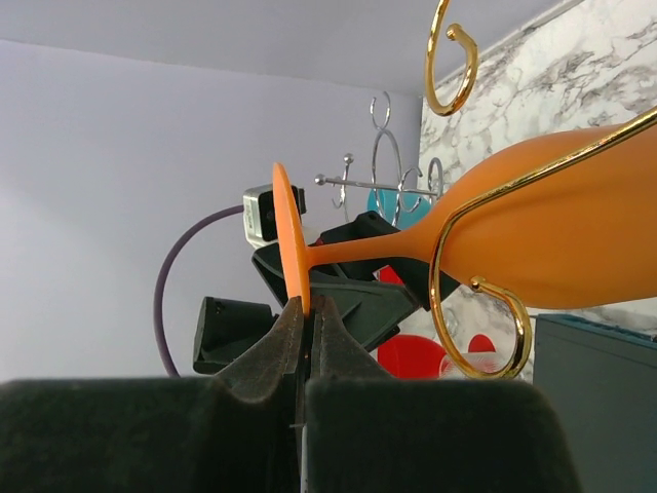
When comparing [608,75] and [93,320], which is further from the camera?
[93,320]

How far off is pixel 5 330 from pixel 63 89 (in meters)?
0.482

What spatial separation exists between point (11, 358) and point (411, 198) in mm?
830

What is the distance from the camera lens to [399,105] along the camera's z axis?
937mm

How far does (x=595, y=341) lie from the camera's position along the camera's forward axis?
16.07 inches

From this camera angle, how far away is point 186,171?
83.3 centimetres

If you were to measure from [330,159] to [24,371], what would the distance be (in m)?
0.763

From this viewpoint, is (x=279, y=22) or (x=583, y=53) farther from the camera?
(x=279, y=22)

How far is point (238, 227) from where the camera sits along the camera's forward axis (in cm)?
86.5

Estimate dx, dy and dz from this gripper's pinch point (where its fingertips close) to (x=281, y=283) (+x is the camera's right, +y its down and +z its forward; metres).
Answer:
(-0.028, 0.004, 0.125)

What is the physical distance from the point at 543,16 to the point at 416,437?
0.693 m

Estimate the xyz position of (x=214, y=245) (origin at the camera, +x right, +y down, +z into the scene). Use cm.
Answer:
(-25.0, -0.7, 85.5)

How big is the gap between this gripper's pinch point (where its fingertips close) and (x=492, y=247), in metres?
0.071

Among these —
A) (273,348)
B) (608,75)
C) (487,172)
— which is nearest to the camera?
(273,348)

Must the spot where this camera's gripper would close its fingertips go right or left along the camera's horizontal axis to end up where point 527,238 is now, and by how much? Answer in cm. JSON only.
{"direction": "right", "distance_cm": 7.9}

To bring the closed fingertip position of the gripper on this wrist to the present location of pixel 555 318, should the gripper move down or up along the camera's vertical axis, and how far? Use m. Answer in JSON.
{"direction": "down", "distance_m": 0.061}

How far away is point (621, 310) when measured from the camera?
42.9 centimetres

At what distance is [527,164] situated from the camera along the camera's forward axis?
154 millimetres

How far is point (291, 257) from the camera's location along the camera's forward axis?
0.143 m

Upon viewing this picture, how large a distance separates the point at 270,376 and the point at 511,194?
11.7 centimetres

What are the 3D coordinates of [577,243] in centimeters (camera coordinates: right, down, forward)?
(8.9, -0.2, 14.5)

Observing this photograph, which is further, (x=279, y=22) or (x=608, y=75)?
(x=279, y=22)

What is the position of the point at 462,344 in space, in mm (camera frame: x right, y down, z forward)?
(231, 168, 710)

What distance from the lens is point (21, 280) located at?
2.554 ft

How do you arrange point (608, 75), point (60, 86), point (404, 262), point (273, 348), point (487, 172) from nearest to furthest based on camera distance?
point (273, 348) → point (487, 172) → point (404, 262) → point (608, 75) → point (60, 86)

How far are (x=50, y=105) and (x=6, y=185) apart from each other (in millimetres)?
175

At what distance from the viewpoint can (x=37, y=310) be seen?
78.9 cm
